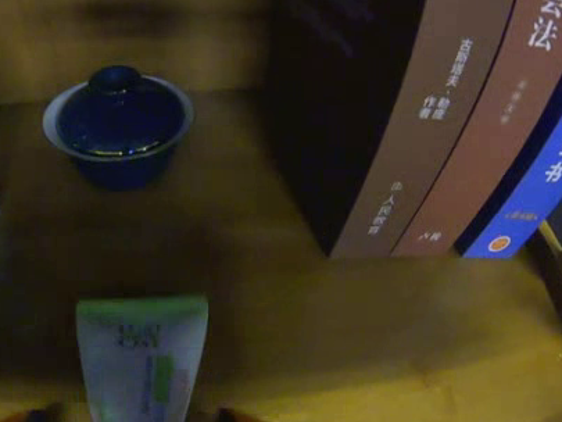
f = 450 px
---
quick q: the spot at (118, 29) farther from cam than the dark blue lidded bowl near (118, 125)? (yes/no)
Yes.
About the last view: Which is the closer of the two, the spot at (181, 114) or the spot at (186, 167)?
The spot at (181, 114).
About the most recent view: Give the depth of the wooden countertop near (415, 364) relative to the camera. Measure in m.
0.197 meters.
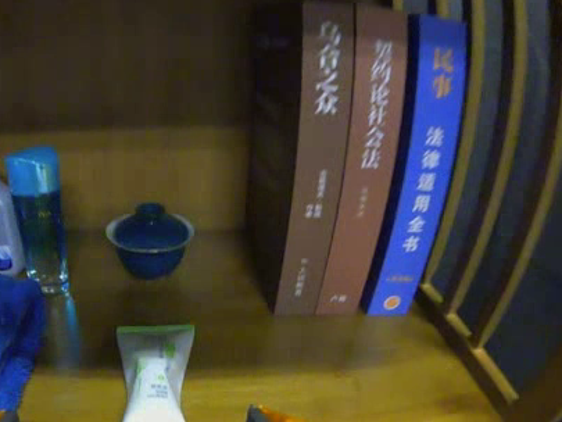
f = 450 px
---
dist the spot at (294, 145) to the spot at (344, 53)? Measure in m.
0.080 meters.
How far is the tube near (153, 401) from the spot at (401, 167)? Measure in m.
0.242 meters.
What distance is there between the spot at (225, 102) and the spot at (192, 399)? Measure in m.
0.317 meters.
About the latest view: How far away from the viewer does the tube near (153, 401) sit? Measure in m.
0.219 meters.
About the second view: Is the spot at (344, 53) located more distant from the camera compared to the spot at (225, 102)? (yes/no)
No.
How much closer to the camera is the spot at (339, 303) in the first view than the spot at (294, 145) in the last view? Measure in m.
0.095 meters.
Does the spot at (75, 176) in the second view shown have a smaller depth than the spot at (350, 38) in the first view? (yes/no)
No.
